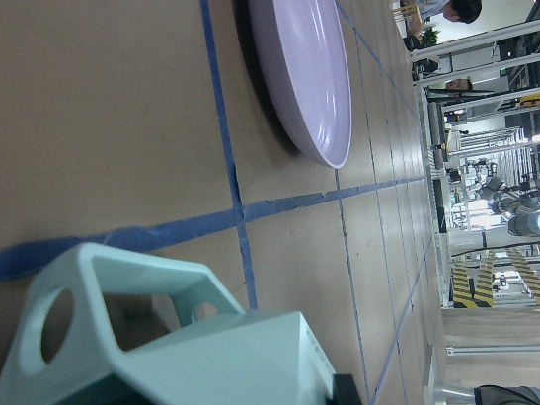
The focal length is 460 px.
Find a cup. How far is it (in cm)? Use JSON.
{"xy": [199, 386], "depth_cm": 10.7}
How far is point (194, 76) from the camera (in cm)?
23.3
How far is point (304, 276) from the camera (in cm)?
35.5
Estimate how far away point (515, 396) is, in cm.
99.3
